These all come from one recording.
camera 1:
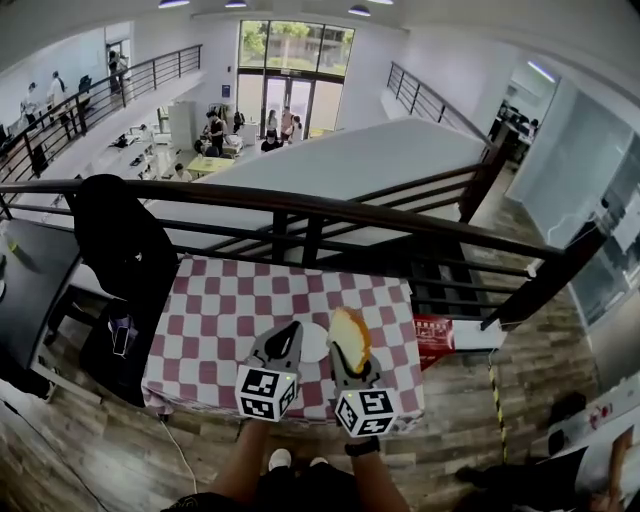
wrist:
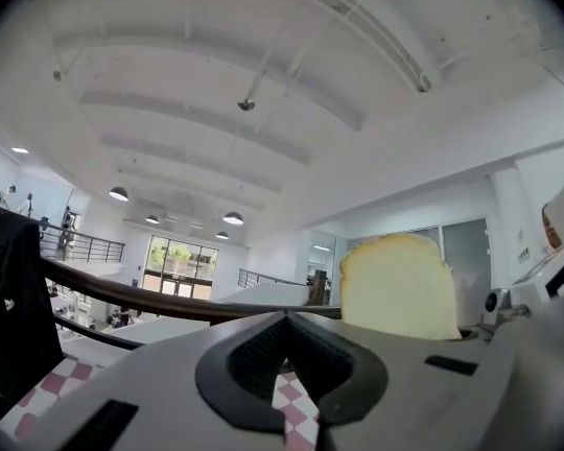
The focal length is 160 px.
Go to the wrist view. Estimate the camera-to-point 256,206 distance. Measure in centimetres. 544
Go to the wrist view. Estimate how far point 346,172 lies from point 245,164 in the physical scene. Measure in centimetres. 258
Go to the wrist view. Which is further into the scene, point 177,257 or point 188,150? point 177,257
